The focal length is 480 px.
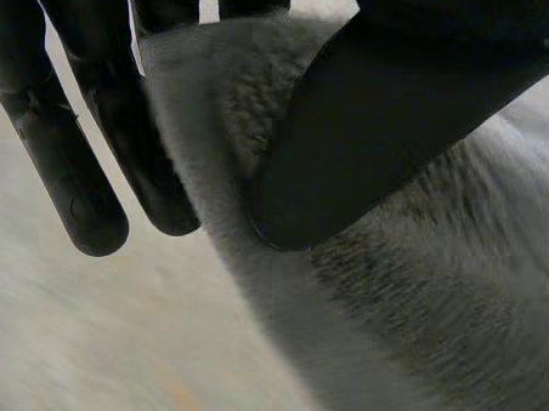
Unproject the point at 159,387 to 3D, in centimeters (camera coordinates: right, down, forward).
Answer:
(-13.9, 22.2, 55.6)

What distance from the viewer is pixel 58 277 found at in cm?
65.0

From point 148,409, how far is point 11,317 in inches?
9.96

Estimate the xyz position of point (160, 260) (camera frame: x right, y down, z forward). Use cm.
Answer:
(-15.5, 7.5, 63.6)

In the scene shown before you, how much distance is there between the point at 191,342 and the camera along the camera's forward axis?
0.578 metres

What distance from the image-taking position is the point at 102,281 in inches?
24.99

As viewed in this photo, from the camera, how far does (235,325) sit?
580 mm

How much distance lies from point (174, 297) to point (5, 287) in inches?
10.47

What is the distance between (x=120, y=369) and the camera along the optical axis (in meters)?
0.572

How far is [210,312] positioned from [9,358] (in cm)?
29.1

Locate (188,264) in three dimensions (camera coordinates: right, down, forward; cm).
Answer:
(-11.5, 8.0, 62.6)

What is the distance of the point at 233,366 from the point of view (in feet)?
1.828

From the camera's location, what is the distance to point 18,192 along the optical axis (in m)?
0.735

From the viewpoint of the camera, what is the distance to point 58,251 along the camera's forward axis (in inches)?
26.38

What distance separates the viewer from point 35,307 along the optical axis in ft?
2.082

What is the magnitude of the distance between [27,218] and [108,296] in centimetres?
20.7
